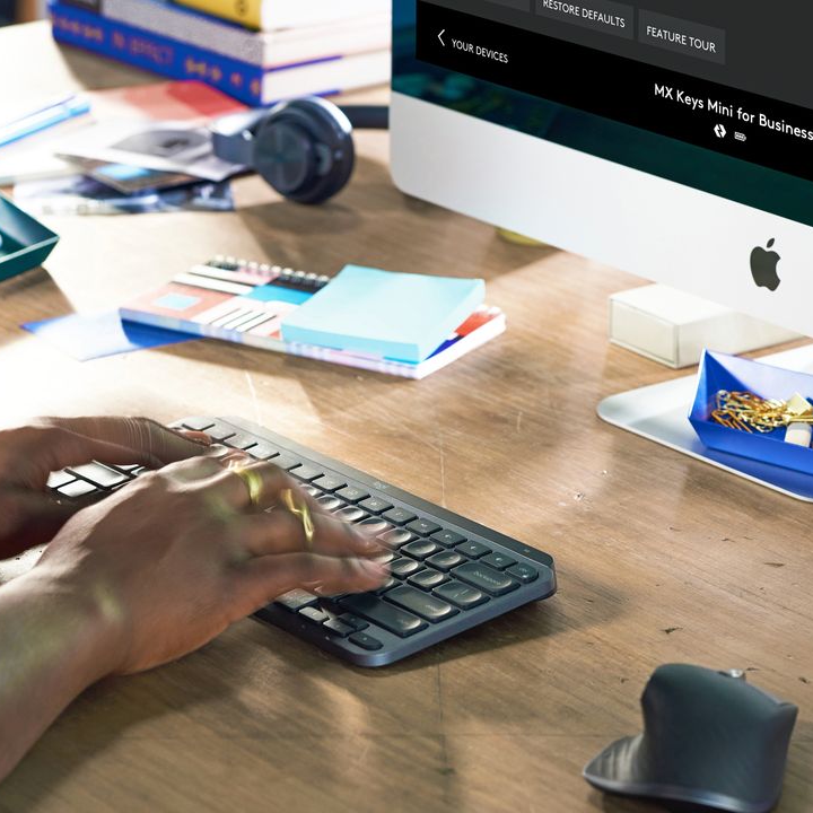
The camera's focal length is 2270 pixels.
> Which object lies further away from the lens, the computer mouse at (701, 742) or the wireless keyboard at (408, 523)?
wireless keyboard
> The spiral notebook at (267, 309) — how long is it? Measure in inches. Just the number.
9.4
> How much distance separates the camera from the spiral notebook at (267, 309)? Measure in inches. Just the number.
56.8
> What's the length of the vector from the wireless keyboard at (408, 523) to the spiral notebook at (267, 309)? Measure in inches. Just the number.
12.0
